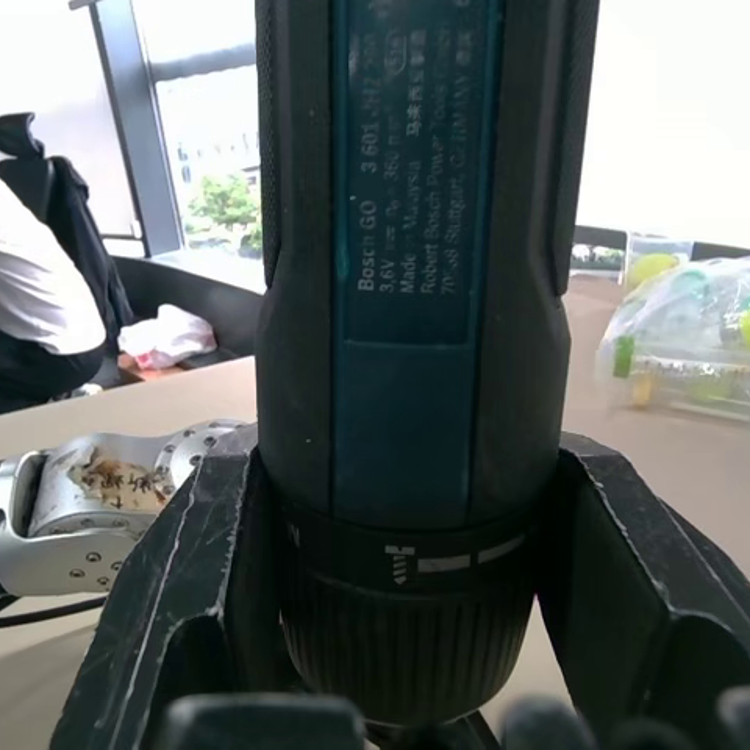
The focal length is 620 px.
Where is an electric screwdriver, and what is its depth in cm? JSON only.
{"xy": [424, 121], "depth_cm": 5.8}
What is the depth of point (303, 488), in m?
0.071
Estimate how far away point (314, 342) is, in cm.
6.5
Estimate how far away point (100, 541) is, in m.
0.246
